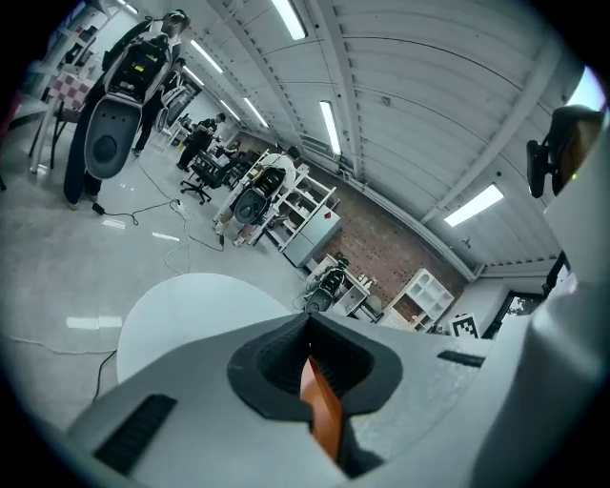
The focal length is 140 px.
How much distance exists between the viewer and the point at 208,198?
103.09 inches

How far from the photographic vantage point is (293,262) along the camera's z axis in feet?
11.242

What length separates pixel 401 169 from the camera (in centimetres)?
234.3

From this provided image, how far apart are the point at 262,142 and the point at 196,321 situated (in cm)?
596.8

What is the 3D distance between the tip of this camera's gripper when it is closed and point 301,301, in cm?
232.0

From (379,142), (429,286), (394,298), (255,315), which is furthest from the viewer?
(394,298)

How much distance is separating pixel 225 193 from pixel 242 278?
3451 millimetres

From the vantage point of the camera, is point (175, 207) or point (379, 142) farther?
point (379, 142)

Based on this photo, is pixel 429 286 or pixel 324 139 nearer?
pixel 429 286

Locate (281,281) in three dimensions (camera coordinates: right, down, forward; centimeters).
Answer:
(-42.3, 63.6, 234.6)

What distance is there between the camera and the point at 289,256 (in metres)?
3.484

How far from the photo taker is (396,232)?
3.297 m

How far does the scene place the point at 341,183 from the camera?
407.3 cm

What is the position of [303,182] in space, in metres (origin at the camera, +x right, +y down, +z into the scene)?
(-0.107, -1.944, 4.355)

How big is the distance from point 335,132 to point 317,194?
6.492 ft

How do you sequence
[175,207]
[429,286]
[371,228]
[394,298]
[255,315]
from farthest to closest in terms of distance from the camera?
1. [371,228]
2. [394,298]
3. [429,286]
4. [175,207]
5. [255,315]

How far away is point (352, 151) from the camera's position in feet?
9.082

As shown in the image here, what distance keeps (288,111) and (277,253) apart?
3739mm

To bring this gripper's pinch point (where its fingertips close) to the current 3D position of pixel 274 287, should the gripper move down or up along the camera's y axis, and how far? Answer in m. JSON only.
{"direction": "down", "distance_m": 0.583}

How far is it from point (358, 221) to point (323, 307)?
2.578 metres

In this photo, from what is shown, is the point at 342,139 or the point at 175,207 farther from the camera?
the point at 342,139

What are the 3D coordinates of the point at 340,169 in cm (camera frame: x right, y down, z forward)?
(93.0, -206.1, 366.1)

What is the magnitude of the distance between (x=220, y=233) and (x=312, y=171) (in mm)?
3735

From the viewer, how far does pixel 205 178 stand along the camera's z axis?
2126 mm

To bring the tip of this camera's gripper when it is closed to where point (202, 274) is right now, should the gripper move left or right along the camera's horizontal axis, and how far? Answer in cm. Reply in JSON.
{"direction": "left", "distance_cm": 30.9}

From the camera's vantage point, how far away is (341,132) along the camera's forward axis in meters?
2.673

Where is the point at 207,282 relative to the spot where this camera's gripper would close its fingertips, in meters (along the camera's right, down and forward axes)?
(-0.286, 0.055, 0.239)
